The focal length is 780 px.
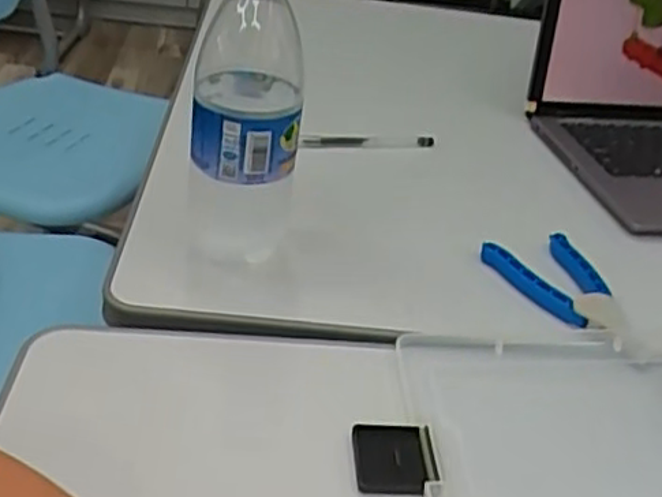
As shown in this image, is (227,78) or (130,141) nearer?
(227,78)

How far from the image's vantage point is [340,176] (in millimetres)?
646

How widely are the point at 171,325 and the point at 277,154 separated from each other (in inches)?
4.68

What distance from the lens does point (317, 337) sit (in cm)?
47.0

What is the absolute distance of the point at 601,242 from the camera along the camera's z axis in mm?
583

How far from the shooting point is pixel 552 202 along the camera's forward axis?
62.0cm

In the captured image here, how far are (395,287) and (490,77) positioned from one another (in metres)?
0.71

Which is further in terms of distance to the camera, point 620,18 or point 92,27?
point 92,27

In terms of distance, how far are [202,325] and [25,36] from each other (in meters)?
1.86

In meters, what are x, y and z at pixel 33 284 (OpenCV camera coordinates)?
(-0.328, 0.039, 0.858)

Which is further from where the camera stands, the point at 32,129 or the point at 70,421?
the point at 32,129

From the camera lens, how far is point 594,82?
2.295ft

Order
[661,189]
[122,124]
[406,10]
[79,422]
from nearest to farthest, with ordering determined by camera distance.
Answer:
[79,422]
[661,189]
[406,10]
[122,124]

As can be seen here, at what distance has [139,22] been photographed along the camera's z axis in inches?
91.22

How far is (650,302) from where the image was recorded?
504mm

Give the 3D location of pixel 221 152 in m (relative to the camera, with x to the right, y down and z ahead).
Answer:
(-0.064, -0.057, 0.454)

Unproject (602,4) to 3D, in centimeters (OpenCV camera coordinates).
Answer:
(22.6, -20.3, 64.4)

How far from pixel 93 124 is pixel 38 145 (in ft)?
0.31

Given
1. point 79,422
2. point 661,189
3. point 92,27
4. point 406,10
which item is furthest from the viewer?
point 92,27

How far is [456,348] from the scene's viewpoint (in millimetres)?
468

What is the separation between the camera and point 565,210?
24.06 inches

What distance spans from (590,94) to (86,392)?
513 mm

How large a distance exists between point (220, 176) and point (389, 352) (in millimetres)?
144
